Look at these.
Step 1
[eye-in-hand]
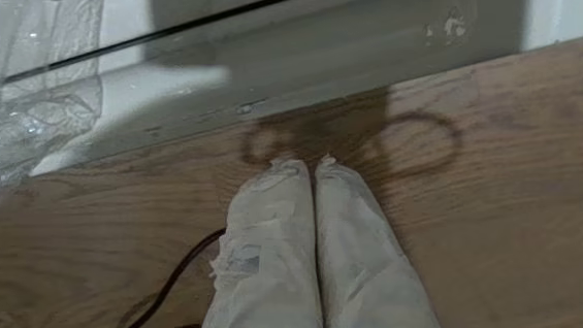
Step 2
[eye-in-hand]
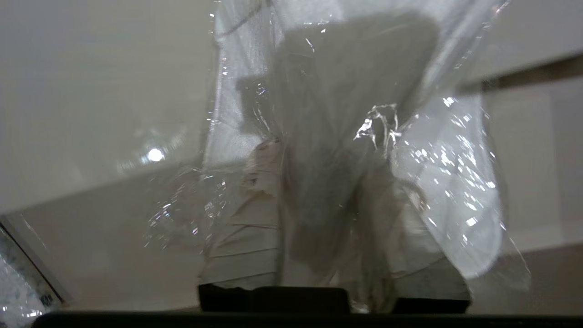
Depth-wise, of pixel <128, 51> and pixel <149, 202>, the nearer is pixel <128, 51>.
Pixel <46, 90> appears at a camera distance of 38.5 cm.
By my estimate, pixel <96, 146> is 40.2 cm from the camera.
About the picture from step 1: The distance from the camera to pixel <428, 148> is 76.0 cm.
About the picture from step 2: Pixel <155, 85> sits 36.2 cm from the camera.
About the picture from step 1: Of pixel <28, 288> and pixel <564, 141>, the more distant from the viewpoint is pixel <28, 288>.
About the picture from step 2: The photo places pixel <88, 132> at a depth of 39.7 cm.
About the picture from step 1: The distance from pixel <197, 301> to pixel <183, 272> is 4.1 cm.
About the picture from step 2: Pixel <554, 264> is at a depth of 36.4 cm.
